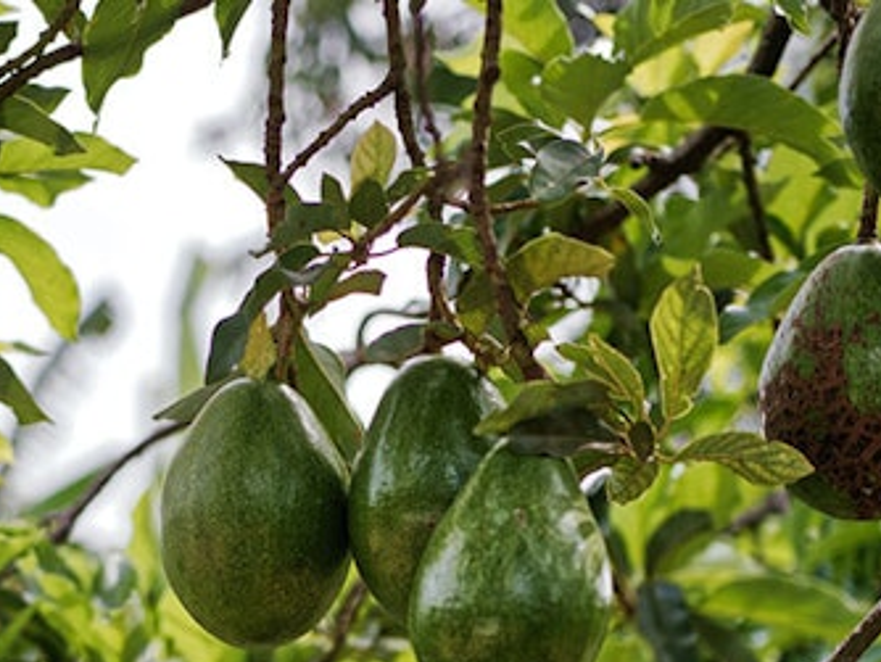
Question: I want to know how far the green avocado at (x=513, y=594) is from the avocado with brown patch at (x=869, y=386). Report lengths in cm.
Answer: 21.2 centimeters.

